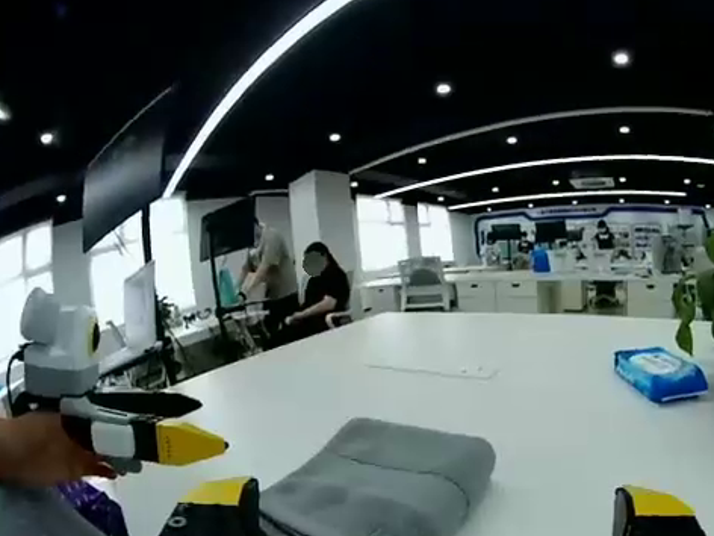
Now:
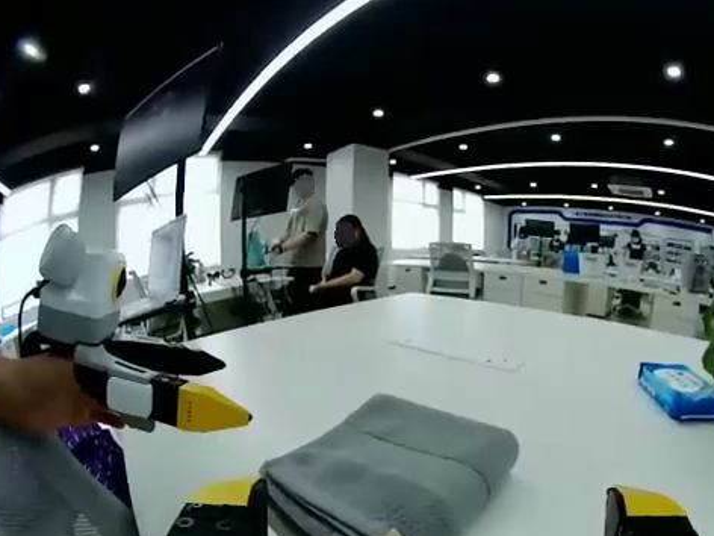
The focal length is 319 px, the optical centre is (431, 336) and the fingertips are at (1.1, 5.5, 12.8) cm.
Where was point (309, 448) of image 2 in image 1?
[292, 478]
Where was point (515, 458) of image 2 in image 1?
[492, 465]
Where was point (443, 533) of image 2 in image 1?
out of view
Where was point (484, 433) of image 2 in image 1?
[460, 444]
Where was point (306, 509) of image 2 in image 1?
out of view
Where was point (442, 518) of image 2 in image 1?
[423, 531]
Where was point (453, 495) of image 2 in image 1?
[432, 508]
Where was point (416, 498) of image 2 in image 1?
[397, 515]
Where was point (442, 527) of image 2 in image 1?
out of view
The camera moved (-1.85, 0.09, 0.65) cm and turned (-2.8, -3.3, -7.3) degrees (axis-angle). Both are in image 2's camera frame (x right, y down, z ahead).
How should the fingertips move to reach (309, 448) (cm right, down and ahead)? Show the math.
Match in image 1: (292, 478)
Lens distortion: too large to triangulate
Estimated depth ≈ 26.2 cm
Right of the camera ≈ -11.0 cm
Down from the camera ≈ 10.1 cm
From the fingertips = (right, down, depth) - fingertips = (-11.0, 10.1, 26.2) - (1.1, 5.5, 12.8) = (-12.1, 4.6, 13.4) cm
If I closed now, would that point be between the fingertips? no
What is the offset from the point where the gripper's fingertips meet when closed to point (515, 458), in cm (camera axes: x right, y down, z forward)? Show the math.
Match in image 1: (492, 465)
Lens distortion: too large to triangulate
Estimated depth ≈ 26.6 cm
Right of the camera ≈ 7.5 cm
Down from the camera ≈ 10.9 cm
From the fingertips = (right, down, depth) - fingertips = (7.5, 10.9, 26.6) - (1.1, 5.5, 12.8) = (6.4, 5.4, 13.8) cm
If I closed now, would that point be between the fingertips? no
